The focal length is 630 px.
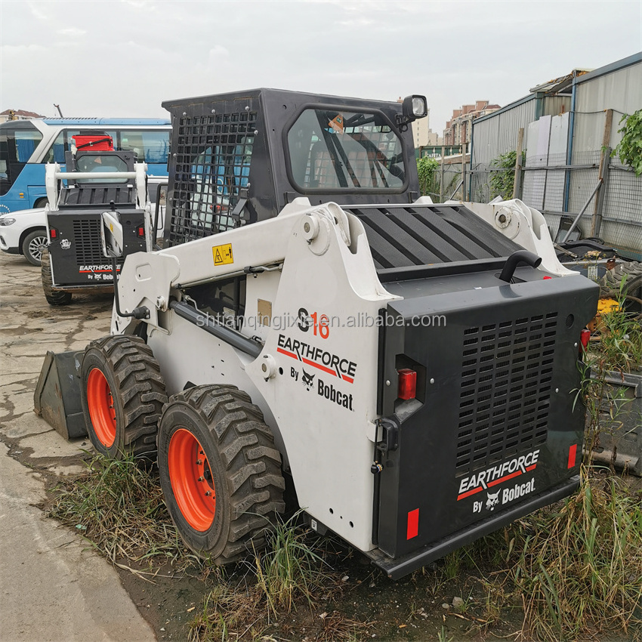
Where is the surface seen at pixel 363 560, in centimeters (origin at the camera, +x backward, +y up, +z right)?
(-320, -121, 22)

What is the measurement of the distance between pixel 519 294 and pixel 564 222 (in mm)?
9144

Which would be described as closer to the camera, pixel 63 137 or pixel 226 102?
pixel 226 102

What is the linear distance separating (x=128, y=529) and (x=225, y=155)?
216cm

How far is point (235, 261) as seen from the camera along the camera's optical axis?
317 cm

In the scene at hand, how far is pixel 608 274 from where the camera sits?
578 centimetres

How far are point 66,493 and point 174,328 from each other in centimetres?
119

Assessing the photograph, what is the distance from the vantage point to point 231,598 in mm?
2871

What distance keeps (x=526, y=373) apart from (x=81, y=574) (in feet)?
7.75

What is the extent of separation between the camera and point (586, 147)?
11234mm

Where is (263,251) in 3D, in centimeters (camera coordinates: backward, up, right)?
(-296, 33, -27)

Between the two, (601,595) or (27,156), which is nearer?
(601,595)

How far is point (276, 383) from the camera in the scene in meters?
2.92

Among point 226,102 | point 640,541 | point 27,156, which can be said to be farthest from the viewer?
point 27,156

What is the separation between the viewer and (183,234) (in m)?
4.09

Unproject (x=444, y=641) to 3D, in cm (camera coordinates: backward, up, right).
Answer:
(-265, -134, 52)

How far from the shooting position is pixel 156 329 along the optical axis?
421 cm

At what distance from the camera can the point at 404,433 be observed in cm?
238

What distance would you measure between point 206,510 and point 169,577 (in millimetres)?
361

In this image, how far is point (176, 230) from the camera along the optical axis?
4.16 metres

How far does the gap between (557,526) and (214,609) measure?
1706 mm

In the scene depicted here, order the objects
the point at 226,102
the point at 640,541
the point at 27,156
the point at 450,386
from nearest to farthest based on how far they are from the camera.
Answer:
1. the point at 450,386
2. the point at 640,541
3. the point at 226,102
4. the point at 27,156

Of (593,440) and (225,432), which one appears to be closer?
(225,432)
